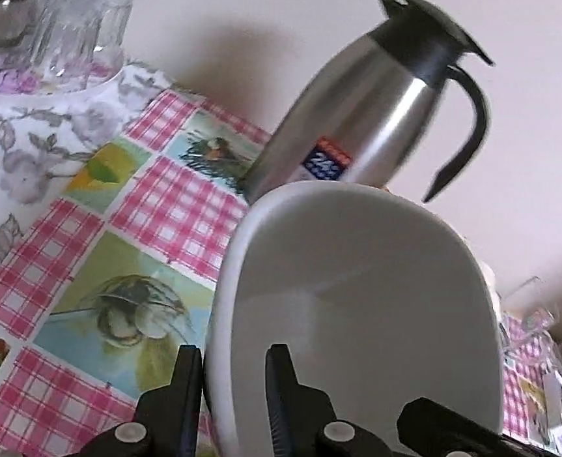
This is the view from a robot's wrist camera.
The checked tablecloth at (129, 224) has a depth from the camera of 32 centimetres.
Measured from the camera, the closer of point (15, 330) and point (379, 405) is point (379, 405).
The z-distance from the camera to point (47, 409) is 19 centimetres.
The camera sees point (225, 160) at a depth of 46 centimetres.
